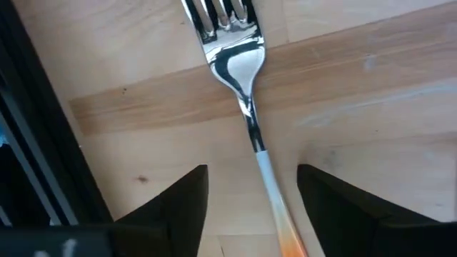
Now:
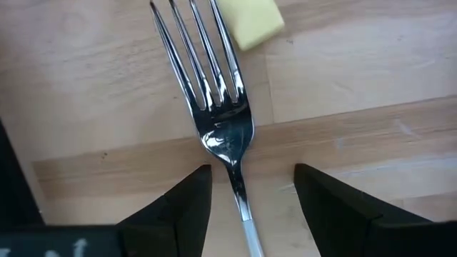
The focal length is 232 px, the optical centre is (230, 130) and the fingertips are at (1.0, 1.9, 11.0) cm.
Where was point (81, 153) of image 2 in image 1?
[104, 90]
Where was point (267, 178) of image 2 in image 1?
[284, 109]
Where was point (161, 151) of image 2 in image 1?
[174, 85]
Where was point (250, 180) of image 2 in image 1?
[265, 111]
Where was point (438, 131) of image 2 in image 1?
out of view
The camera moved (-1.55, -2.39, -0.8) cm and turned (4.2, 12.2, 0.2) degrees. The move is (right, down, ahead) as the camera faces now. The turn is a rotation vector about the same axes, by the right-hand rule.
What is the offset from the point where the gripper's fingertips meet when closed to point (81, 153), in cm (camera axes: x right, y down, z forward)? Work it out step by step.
Same point in image 1: (104, 90)
Lens distortion: small
With the camera's turn undone = (104, 90) rotated by (-4.2, -12.2, -0.2) degrees = (32, 103)
Shift in y = 103 − 153 = -50 px
Pixels from centre = 103 − 130 = -27 px
Depth = (focal length × move down − pixels from centre × move ahead) ÷ shift = (232 × (-2.39) − (-27) × (-0.8)) ÷ (-50) = (-554.48 − 21.6) ÷ (-50) = -576.08 ÷ (-50) = 11.5 cm
Right of the camera = (x − centre x) × depth ÷ focal length = (81 − 230) × 11.5 ÷ 232 = -7.4 cm
Down from the camera = (y − centre y) × depth ÷ focal length = (153 − 130) × 11.5 ÷ 232 = 1.1 cm
Offset = (right, down, depth) − fingertips = (-7.4, 1.1, 11.5) − (1.0, 1.9, 11.0) = (-8.4, -0.8, 0.5) cm
Between the fingers? no
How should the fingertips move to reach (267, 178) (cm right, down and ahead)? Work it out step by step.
Same point in image 1: (284, 109)
Lens distortion: small
With the camera's turn undone = (284, 109) rotated by (-4.2, -12.2, -0.2) degrees = (233, 126)
Shift in y = 126 − 178 = -52 px
Pixels from centre = 126 − 130 = -4 px
Depth = (focal length × move down − pixels from centre × move ahead) ÷ shift = (232 × (-2.39) − (-4) × (-0.8)) ÷ (-52) = (-554.48 − 3.2) ÷ (-52) = -557.68 ÷ (-52) = 10.7 cm
Right of the camera = (x − centre x) × depth ÷ focal length = (267 − 230) × 10.7 ÷ 232 = 1.7 cm
Down from the camera = (y − centre y) × depth ÷ focal length = (178 − 130) × 10.7 ÷ 232 = 2.2 cm
Offset = (right, down, depth) − fingertips = (1.7, 2.2, 10.7) − (1.0, 1.9, 11.0) = (0.7, 0.3, -0.3) cm
Between the fingers? yes
